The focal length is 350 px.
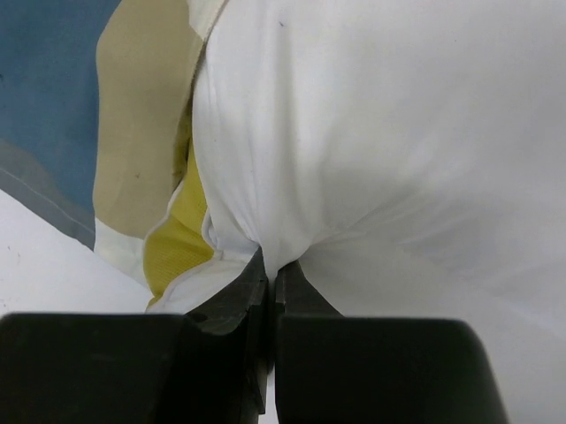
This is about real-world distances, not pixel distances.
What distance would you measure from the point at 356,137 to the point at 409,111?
0.031 metres

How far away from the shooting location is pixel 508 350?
22.0cm

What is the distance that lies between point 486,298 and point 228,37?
8.48 inches

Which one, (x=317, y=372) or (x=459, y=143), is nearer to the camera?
(x=317, y=372)

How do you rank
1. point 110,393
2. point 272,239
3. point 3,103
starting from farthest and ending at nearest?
point 3,103 → point 272,239 → point 110,393

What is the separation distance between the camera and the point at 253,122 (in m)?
0.171

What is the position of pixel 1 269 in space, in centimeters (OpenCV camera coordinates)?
(-27.7, 5.8, 32.8)

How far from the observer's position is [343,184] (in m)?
0.189

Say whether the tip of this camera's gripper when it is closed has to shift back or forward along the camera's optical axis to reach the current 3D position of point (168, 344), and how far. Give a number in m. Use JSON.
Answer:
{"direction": "back", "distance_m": 0.117}

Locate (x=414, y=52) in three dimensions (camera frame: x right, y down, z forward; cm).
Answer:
(6.3, -8.0, 17.6)

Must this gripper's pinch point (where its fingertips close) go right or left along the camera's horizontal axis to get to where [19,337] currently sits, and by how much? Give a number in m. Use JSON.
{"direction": "left", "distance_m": 0.020}

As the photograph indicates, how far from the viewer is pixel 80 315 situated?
3.4 cm

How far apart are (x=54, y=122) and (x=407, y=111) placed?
10.16 inches

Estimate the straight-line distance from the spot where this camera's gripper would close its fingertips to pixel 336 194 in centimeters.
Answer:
5.8

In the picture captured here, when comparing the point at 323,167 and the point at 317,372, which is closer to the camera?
the point at 317,372

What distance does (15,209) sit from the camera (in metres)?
0.299

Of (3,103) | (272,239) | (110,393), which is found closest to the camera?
(110,393)

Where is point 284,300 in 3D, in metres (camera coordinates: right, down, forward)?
(-0.002, 0.023, 0.087)

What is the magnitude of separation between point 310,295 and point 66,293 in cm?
31.4

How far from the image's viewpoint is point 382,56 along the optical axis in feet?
0.580

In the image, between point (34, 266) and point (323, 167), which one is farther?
point (34, 266)

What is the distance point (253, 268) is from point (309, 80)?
10.8cm

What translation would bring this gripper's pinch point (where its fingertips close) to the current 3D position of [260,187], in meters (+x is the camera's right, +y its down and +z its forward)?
(-0.008, -0.029, 0.011)

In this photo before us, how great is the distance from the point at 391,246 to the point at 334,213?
0.047 metres

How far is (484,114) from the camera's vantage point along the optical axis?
18.4 cm

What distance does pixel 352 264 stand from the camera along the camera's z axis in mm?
207

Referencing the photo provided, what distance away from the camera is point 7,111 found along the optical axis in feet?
0.906
